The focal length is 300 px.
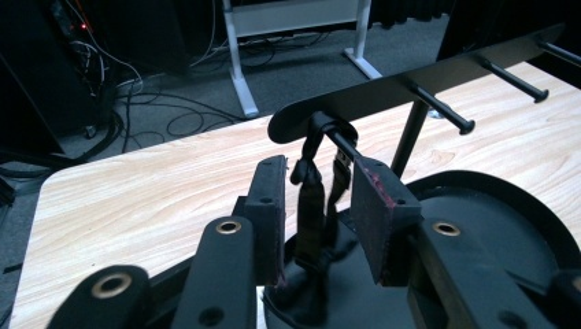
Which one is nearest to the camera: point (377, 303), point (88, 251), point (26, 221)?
point (377, 303)

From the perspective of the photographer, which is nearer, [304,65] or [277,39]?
[304,65]

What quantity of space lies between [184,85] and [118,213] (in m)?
1.43

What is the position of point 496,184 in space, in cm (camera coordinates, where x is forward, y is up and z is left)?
(32.2, -2.1, -22.5)

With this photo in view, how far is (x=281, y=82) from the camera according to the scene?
5.343ft

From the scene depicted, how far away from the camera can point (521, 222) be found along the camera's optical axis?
0.32 m

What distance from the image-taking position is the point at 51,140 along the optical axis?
113.0 centimetres

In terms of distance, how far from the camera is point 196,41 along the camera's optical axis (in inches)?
67.18

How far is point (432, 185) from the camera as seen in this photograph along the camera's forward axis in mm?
339

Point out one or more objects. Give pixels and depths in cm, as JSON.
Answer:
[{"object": "black strap", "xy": [311, 199], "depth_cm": 14.8}]

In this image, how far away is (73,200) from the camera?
348 millimetres

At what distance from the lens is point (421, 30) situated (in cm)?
205.4

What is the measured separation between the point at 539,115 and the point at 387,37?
1.76 metres

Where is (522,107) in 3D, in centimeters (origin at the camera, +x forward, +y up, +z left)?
(45.4, 8.8, -35.7)

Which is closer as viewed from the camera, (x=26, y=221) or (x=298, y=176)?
(x=298, y=176)

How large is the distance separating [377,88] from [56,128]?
1550 mm

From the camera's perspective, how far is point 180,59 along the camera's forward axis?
1.37 metres

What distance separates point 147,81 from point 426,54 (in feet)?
5.48
